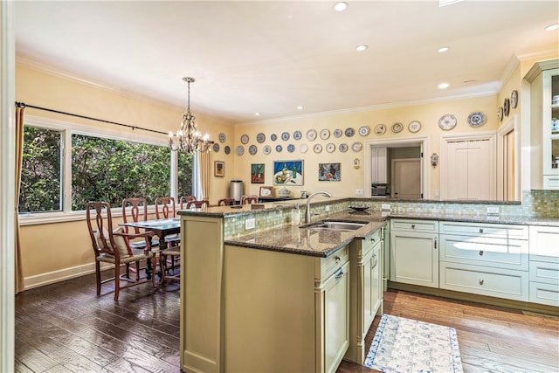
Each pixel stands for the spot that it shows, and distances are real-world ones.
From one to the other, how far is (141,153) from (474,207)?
5196 mm

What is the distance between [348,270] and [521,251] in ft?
7.12

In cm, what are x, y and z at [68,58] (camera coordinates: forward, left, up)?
(339, 252, 153)

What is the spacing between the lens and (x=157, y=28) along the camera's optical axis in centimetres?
271

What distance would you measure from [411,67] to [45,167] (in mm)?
5031

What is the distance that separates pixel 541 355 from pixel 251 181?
5.56 metres

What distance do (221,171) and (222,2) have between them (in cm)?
450

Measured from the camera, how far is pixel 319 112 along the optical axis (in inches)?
233

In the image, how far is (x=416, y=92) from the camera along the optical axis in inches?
182

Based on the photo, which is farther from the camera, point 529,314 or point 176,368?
point 529,314

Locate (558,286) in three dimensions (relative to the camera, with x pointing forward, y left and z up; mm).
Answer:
(2822, -2781, -1001)

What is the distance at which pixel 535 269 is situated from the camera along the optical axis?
2.90 m

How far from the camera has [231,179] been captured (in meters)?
6.93

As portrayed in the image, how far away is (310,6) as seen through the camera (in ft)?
7.73

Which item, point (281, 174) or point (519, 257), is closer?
point (519, 257)

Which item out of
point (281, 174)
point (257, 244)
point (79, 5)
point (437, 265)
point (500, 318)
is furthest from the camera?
point (281, 174)

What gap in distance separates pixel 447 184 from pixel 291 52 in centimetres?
351

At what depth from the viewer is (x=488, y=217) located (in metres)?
3.32

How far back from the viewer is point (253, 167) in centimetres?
679

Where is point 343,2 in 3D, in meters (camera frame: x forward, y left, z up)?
(2.30, -0.52, 1.50)

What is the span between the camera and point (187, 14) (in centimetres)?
249

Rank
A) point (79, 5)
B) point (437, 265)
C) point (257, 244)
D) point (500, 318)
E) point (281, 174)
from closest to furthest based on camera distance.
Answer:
point (257, 244)
point (79, 5)
point (500, 318)
point (437, 265)
point (281, 174)

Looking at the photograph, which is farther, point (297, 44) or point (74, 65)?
point (74, 65)
